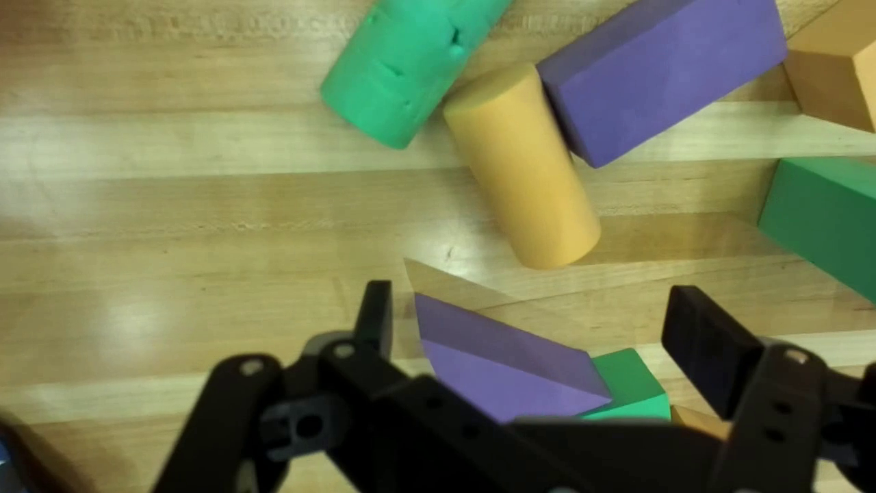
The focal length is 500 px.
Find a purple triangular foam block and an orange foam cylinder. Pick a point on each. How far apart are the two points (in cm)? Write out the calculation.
Purple triangular foam block: pixel (504, 365), depth ≈ 22.8 cm
Orange foam cylinder: pixel (523, 167), depth ≈ 18.1 cm
Gap in the image plane ≈ 8.3 cm
Depth gap = 22.8 − 18.1 = 4.7 cm
Straight-line distance = √(gap in the image plane² + depth gap²) = √(8.3² + 4.7²) = 9.5 cm
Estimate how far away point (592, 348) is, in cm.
27.3
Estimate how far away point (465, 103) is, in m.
0.180
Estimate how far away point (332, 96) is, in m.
0.168
